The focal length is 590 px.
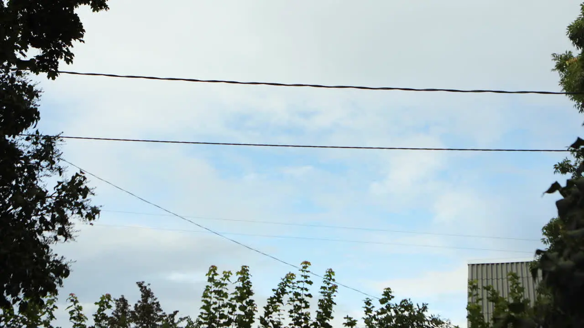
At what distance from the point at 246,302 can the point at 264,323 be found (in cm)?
85

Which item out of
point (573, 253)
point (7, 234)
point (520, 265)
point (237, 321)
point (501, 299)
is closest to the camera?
point (573, 253)

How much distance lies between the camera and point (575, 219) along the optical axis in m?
3.19

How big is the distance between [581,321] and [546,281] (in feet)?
0.79

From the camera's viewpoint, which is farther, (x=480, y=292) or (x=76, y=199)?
(x=480, y=292)

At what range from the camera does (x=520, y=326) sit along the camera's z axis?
311cm

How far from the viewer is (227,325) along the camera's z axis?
15188 mm

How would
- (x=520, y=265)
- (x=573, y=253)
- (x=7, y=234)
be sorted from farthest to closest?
(x=520, y=265)
(x=7, y=234)
(x=573, y=253)

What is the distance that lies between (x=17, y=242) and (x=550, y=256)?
1115 centimetres

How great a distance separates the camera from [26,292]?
39.5ft

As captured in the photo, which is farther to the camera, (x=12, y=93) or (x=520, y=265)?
(x=520, y=265)

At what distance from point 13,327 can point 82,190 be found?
7.08m

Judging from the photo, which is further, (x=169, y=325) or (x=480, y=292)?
(x=480, y=292)

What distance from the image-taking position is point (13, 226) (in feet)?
38.6

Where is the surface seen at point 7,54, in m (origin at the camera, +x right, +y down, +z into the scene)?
(-4.89, -1.88, 10.05)

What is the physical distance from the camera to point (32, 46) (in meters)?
12.1

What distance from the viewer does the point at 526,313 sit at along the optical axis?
10.7 feet

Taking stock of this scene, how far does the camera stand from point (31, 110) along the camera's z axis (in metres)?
12.1

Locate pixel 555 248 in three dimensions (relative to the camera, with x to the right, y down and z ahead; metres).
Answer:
(1.44, 0.47, 3.20)

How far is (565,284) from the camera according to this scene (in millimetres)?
2871

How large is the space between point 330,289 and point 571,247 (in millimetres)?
12707

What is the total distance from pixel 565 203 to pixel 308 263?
494 inches

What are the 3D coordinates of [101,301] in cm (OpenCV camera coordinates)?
(-608, 441, 1872)
